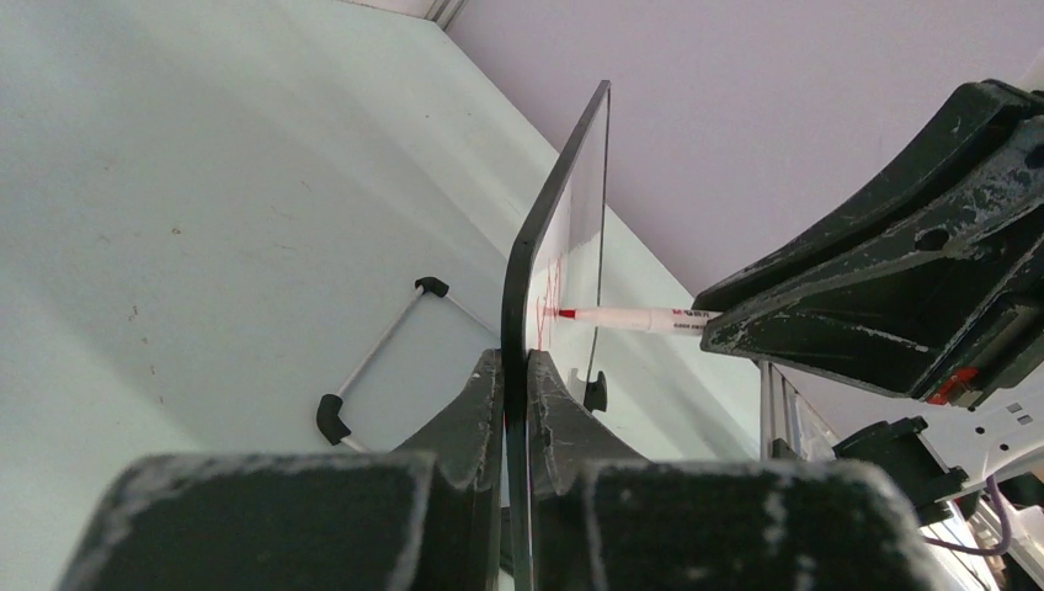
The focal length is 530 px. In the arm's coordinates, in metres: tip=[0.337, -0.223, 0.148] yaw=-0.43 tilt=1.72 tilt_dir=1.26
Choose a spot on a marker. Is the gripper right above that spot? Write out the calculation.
Marker: pixel (669, 320)
Going straight down, the gripper lands at: (307, 557)
Gap right in the picture ≈ 0.063 m
Gap up in the picture ≈ 0.050 m
Picture right, in the arm's axes = (cos(yaw), sin(yaw)) = (cos(-0.43), sin(-0.43)) = (0.909, -0.417)
Picture up, in the arm's axes = (-sin(yaw), cos(yaw)) = (0.417, 0.909)
Move = gap right · picture right + gap up · picture up = 0.063 · (0.909, -0.417) + 0.050 · (0.417, 0.909) = (0.078, 0.019) m
Target = tip + move = (0.337, -0.223) + (0.078, 0.019) = (0.415, -0.204) m
Distance to move = √(0.078² + 0.019²) = 0.080 m
Lined up (within 0.02 m)? 0.080 ≥ 0.02, so no
